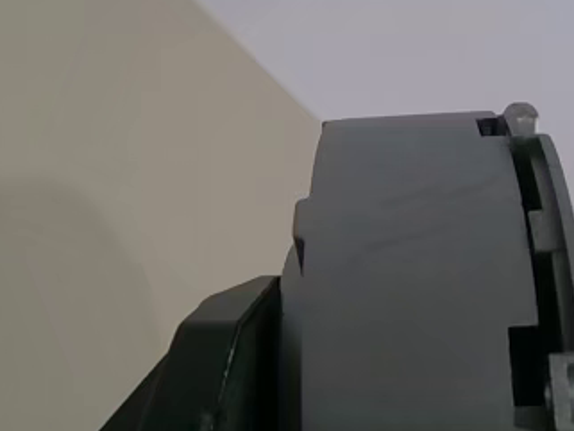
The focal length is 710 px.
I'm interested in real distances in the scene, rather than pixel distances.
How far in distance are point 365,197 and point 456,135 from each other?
19 mm

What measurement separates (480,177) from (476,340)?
0.085ft

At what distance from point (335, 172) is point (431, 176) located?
0.044 feet

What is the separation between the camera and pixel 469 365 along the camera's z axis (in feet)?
0.245

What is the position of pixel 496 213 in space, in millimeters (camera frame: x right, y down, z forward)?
(27, 0, 87)

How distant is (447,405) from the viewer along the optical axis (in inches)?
2.86

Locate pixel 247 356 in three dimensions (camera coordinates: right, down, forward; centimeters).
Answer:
(-0.4, 1.6, 8.0)

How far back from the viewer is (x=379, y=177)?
9.6 centimetres

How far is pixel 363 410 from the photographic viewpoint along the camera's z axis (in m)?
0.075

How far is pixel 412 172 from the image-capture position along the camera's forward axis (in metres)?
0.096

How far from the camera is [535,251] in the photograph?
0.082 metres

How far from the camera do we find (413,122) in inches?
4.23

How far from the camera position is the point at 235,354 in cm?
7.6

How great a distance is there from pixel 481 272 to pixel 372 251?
1.3 cm

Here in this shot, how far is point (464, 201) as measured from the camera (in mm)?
90

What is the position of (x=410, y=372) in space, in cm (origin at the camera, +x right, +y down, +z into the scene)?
(1.3, 1.7, 7.6)
